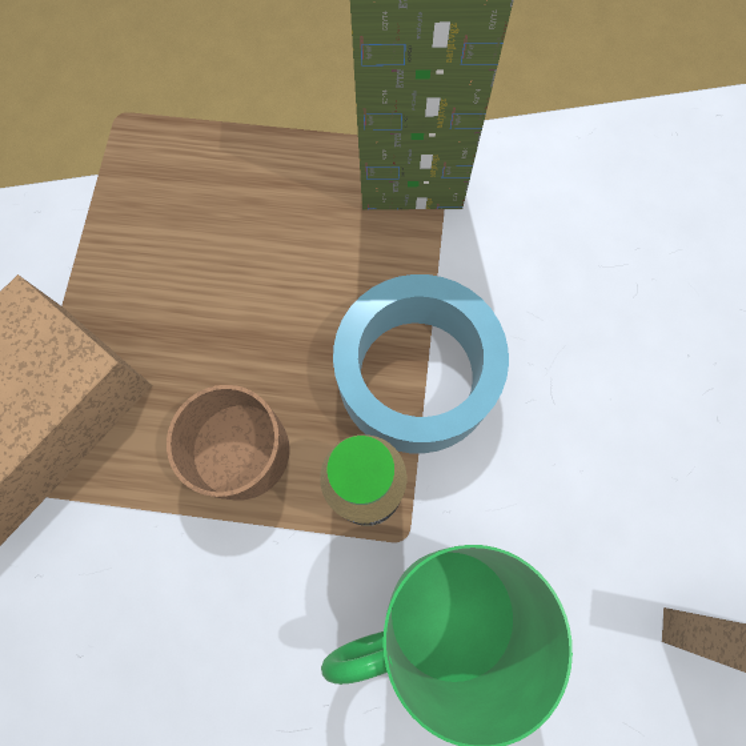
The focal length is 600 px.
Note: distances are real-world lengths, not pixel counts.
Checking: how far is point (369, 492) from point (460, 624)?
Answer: 6 inches.
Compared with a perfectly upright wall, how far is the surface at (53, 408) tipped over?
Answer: 90 degrees.
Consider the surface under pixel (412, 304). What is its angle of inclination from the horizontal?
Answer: 90 degrees.
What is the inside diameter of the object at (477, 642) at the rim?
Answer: 3 inches.
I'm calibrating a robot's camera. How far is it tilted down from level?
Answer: 75 degrees.
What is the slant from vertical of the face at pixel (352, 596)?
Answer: 90 degrees.
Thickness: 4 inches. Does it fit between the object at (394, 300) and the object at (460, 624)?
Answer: Nope.
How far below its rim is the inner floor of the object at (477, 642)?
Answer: 4 inches.
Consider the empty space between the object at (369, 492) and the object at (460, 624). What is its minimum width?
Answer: 1 inch.
